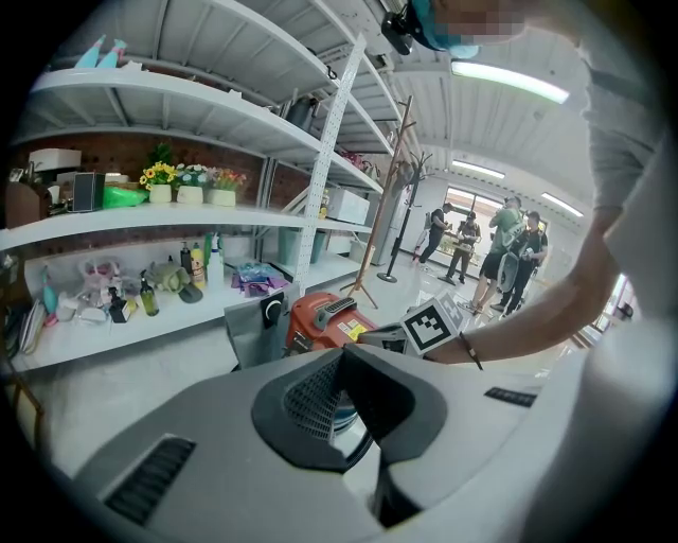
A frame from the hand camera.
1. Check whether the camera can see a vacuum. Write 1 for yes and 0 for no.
1
